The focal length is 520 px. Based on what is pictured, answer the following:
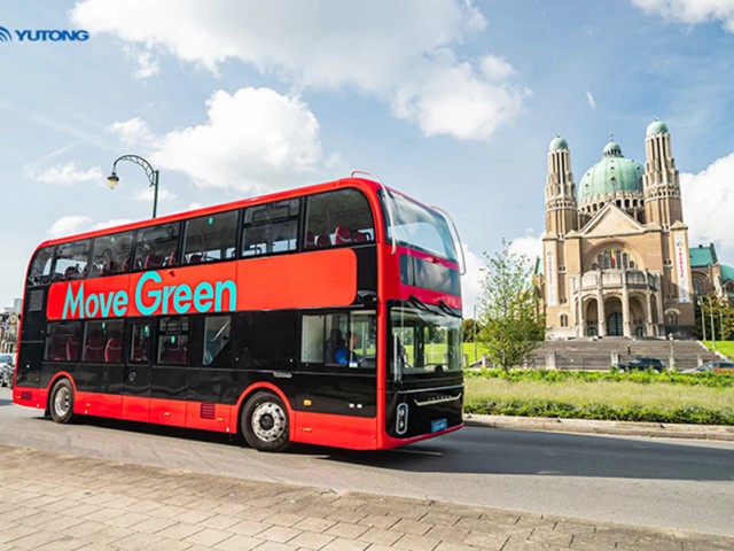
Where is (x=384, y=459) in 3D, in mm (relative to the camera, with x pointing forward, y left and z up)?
(8547, -289, -2997)

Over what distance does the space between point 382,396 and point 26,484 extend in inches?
174

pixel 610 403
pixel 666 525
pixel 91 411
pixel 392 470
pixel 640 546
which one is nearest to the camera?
pixel 640 546

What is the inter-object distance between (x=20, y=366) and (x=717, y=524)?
14.8m

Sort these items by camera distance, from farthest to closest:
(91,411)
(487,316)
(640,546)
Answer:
(487,316) → (91,411) → (640,546)

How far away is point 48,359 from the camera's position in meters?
12.6

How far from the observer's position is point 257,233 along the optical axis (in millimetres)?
9406

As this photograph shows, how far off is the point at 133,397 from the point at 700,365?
41.7 metres

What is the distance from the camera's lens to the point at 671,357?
42062 millimetres

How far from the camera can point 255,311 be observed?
9.12 meters

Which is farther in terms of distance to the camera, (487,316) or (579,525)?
(487,316)

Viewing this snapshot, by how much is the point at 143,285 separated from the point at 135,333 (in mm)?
1020

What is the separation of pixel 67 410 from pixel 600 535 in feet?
38.8

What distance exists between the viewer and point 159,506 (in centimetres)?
519

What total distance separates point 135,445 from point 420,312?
579cm

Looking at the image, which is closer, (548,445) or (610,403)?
(548,445)

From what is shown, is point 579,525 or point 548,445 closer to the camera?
point 579,525

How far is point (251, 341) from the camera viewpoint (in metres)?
9.11

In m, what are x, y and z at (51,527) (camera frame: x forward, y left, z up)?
(4.59, 2.76, -2.20)

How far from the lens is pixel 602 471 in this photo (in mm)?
7652

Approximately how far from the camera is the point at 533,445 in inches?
385

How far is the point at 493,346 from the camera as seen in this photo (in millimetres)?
22500

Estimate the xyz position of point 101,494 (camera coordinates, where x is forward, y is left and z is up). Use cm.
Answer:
(562, 284, -234)
